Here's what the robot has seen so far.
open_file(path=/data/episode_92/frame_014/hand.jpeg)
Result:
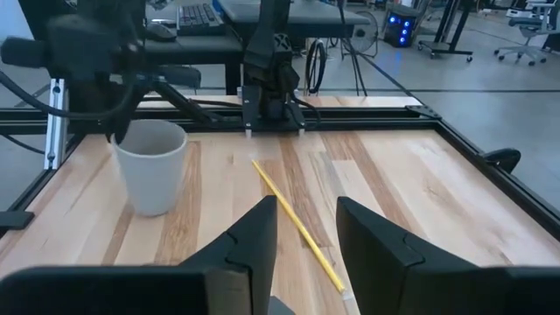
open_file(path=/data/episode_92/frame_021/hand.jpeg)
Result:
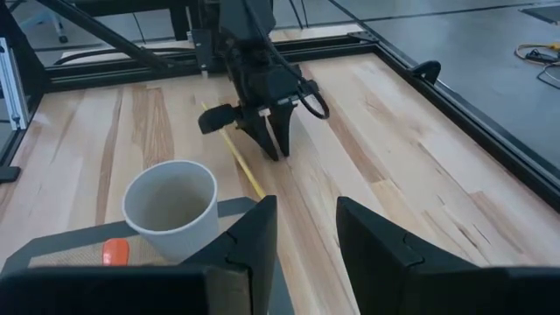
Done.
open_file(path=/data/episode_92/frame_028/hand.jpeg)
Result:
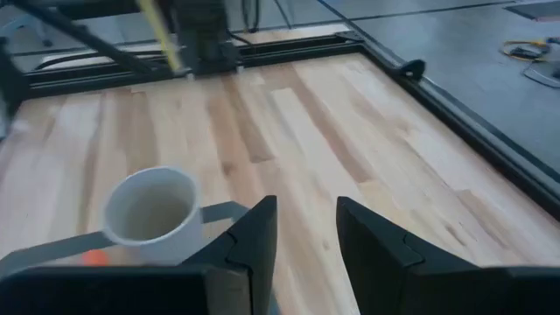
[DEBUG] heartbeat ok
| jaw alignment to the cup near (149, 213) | left by 145 mm, then down by 98 mm |
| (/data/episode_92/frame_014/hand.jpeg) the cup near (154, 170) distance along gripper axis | 220 mm |
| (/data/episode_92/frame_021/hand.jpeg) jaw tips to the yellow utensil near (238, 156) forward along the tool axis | 317 mm |
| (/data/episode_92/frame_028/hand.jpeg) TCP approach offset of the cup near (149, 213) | 156 mm |
